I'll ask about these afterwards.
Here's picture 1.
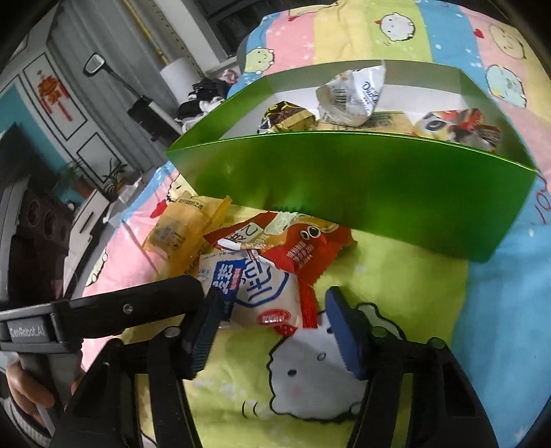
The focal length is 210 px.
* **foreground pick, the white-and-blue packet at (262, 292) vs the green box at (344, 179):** green box
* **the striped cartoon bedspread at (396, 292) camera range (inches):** 4.1
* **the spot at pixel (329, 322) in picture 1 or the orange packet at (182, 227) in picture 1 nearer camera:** spot at pixel (329, 322) in picture 1
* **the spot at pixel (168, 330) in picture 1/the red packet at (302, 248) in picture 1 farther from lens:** red packet at (302, 248) in picture 1
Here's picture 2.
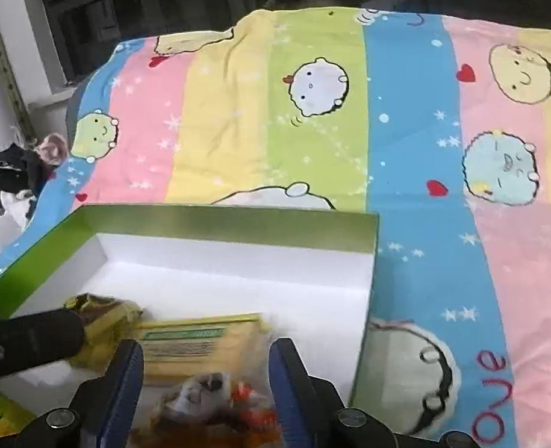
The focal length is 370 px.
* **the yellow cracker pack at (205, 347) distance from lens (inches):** 8.7
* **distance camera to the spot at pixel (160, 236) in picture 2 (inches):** 12.5
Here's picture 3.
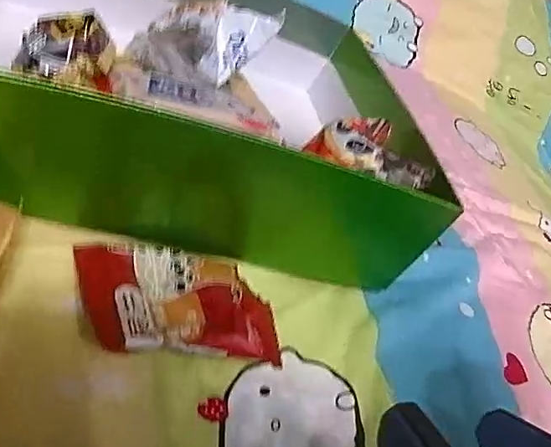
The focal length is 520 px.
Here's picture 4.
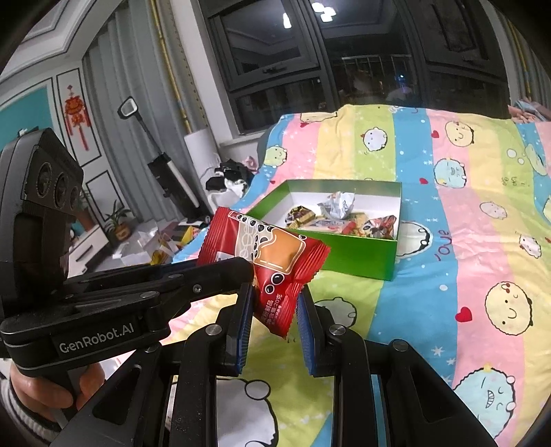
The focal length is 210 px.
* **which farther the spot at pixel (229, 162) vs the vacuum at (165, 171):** vacuum at (165, 171)
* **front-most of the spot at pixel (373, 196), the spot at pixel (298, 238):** spot at pixel (298, 238)
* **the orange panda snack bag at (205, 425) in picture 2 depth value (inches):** 5.6
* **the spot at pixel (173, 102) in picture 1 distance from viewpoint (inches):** 41.9
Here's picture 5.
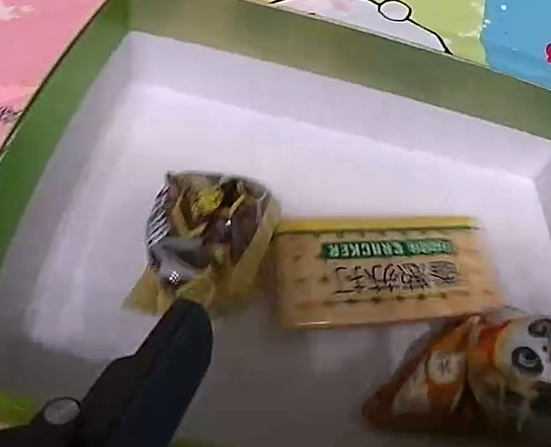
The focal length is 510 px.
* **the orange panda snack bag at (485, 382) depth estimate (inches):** 6.5
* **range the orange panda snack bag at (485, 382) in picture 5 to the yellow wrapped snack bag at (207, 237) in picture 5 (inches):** 4.4
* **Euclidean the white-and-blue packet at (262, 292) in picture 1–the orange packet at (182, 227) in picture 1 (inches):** 3.5
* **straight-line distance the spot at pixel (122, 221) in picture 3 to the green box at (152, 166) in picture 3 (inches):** 1.4
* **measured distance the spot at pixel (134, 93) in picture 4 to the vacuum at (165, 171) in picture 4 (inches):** 33.6
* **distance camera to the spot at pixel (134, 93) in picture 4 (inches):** 45.5
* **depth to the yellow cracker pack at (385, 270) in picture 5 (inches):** 8.8
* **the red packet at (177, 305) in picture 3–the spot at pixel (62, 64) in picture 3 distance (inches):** 5.1
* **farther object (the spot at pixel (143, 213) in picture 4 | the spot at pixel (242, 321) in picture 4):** spot at pixel (143, 213) in picture 4
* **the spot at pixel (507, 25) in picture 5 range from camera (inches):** 15.7
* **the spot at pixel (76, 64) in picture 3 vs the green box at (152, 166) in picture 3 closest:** green box at (152, 166) in picture 3
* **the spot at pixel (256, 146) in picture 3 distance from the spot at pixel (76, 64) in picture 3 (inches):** 4.1
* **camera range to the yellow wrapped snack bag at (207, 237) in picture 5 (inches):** 7.2
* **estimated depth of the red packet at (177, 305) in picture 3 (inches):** 8.0
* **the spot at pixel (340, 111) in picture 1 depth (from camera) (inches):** 6.3
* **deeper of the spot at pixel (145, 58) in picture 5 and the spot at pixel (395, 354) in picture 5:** spot at pixel (145, 58) in picture 5
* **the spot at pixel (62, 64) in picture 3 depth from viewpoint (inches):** 8.8
